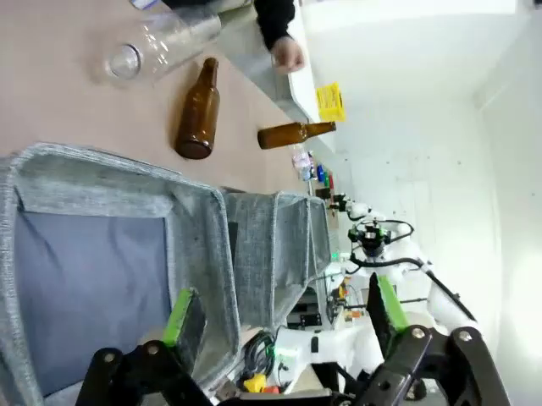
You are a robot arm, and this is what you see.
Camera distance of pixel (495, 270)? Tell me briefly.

Maybe 2.66 m.

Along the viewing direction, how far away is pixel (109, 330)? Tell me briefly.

0.27 m, roughly.

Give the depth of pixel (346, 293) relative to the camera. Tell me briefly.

The camera is 2.51 m from pixel (346, 293).

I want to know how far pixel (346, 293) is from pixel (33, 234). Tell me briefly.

approx 2.56 m

